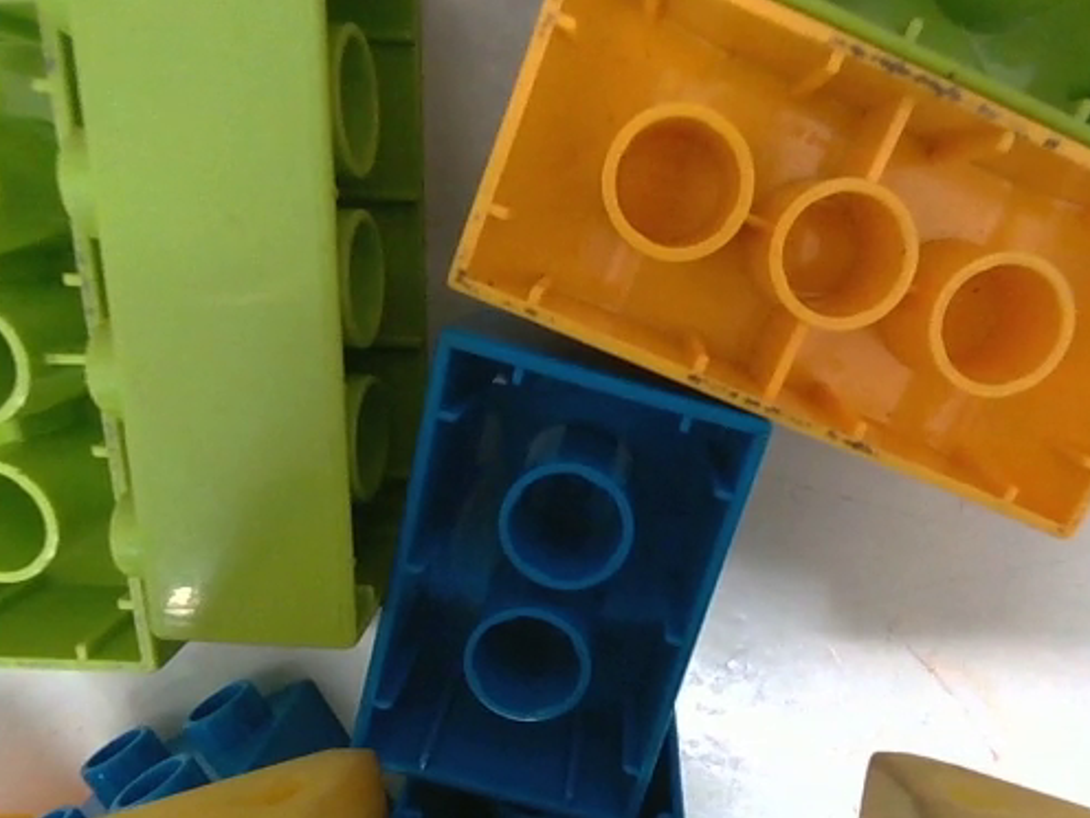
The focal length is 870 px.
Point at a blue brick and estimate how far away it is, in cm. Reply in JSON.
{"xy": [576, 500], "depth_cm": 9.3}
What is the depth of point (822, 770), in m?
0.118
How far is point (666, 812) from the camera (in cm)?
9.1
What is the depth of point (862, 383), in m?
0.088
